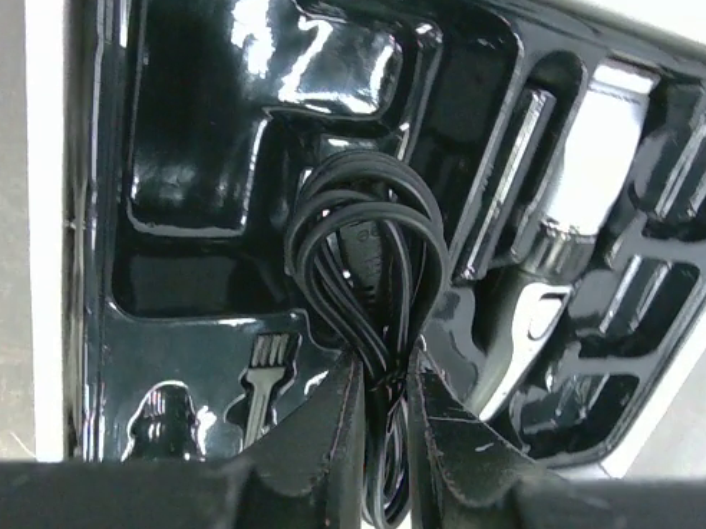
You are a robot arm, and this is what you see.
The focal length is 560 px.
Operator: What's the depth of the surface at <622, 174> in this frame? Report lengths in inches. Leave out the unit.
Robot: 7.9
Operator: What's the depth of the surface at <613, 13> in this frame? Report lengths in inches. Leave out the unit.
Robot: 6.0
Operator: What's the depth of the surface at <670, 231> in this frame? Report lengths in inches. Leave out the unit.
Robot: 9.1
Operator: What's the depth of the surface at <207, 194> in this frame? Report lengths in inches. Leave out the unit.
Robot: 7.2
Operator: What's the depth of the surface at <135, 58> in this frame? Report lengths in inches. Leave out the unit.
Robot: 6.1
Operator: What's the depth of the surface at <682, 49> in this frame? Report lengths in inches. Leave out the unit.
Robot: 7.0
